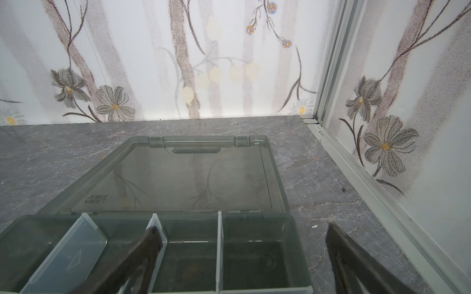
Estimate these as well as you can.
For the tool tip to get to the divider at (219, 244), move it 22mm left, 53mm down and 32mm forward.
